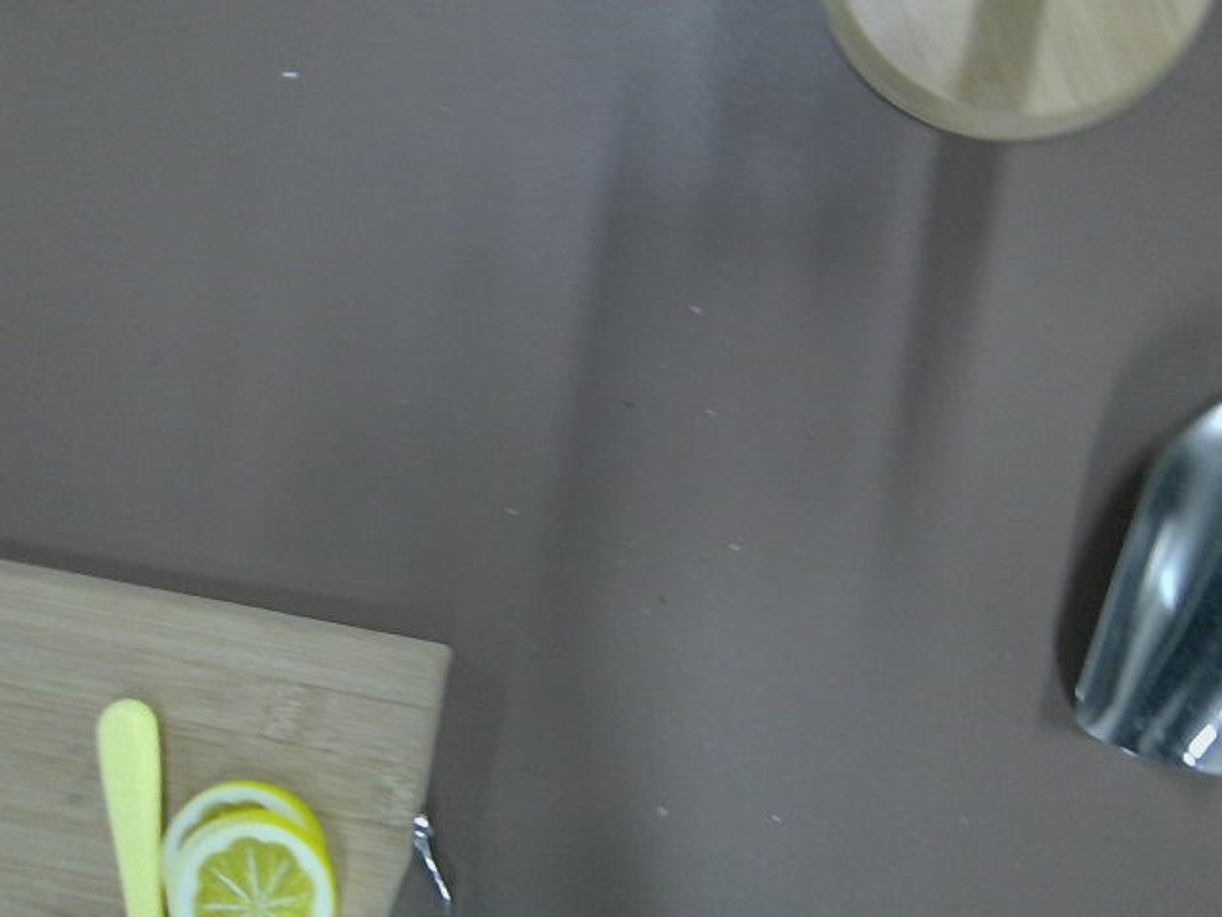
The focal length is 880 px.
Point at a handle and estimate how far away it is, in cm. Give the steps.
Pixel: (128, 746)
Endpoints: (107, 810), (159, 806)
Size in pixels = √((159 − 107)² + (810 − 806)²) = 52 px
Actual size ≈ 1.9 cm
Depth = focal length × actual size / size in pixels = 880 × 1.9 / 52 = 32.2 cm
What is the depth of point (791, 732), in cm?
33.4
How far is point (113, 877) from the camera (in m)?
0.32
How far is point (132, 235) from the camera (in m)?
0.34
